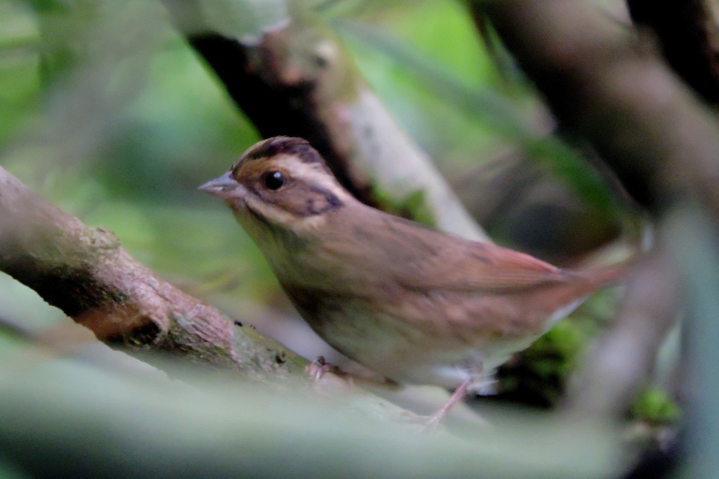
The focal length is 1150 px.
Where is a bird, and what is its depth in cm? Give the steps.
Location: (395, 274)
Edge pixels: (202, 185), (533, 340)
Size in the image = √((533 − 202)² + (340 − 185)²) = 365 px
Physical size ≈ 10.8 cm
Depth = focal length × physical size ÷ size in the image = 1150 × 10.8 ÷ 365 = 34.0 cm
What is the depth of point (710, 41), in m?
0.38
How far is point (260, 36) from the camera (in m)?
0.36
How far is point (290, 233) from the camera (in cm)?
33.9
